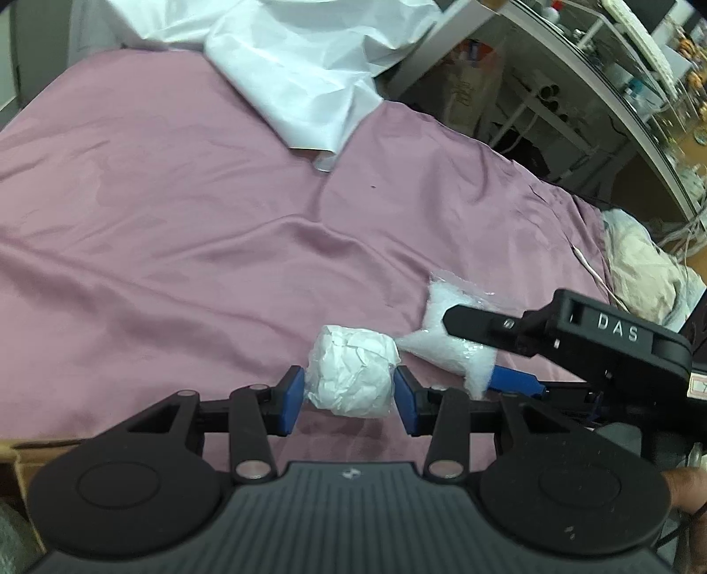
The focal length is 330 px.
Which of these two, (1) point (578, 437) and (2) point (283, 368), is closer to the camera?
(1) point (578, 437)

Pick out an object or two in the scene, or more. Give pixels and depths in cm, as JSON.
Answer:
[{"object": "mauve satin bedsheet", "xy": [177, 229], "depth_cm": 20.2}]

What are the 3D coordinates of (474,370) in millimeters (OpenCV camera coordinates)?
(80, 49, 199)

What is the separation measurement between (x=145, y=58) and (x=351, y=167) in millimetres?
319

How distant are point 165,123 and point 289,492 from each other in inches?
12.53

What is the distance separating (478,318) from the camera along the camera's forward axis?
0.537 ft

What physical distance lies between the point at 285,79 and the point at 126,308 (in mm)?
299

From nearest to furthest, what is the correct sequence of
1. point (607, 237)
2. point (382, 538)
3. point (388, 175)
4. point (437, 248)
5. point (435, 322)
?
point (382, 538), point (435, 322), point (437, 248), point (388, 175), point (607, 237)

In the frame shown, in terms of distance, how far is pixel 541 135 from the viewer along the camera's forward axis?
0.85 m

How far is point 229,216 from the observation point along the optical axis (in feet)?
0.73

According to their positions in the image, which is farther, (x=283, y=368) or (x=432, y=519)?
(x=283, y=368)

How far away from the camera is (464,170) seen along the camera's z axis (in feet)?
1.16

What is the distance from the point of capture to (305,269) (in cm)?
22.3

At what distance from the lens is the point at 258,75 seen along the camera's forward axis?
0.972ft

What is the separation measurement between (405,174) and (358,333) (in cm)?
22.3

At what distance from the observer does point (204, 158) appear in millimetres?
240

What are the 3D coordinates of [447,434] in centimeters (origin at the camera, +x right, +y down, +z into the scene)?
(2.4, 3.4, 7.3)

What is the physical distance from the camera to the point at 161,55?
11.10 inches
